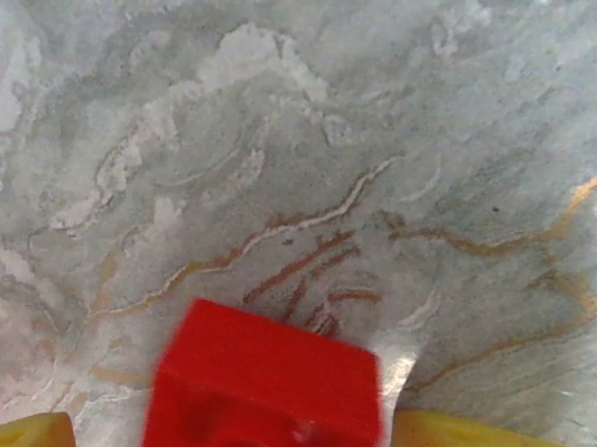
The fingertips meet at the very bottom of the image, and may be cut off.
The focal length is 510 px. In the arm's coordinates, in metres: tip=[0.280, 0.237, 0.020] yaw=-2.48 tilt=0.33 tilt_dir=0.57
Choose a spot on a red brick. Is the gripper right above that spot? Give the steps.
Red brick: pixel (253, 439)
Where the gripper would land: (234, 435)
Gap right in the picture ≈ 0.009 m
Gap up in the picture ≈ 0.018 m
Picture right, in the arm's axes = (cos(yaw), sin(yaw)) = (cos(-2.48), sin(-2.48)) = (-0.789, -0.614)
Picture up, in the arm's axes = (-sin(yaw), cos(yaw)) = (0.614, -0.789)
Move = gap right × picture right + gap up × picture up = 0.009 × (-0.789, -0.614) + 0.018 × (0.614, -0.789) = (0.004, -0.020) m
Goal = tip + move = (0.280, 0.237) + (0.004, -0.020) = (0.284, 0.217) m
Distance to move = √(0.004² + (-0.020)²) = 0.02040 m
Lined up (within 0.02 m)? 0.02040 ≥ 0.02, so no
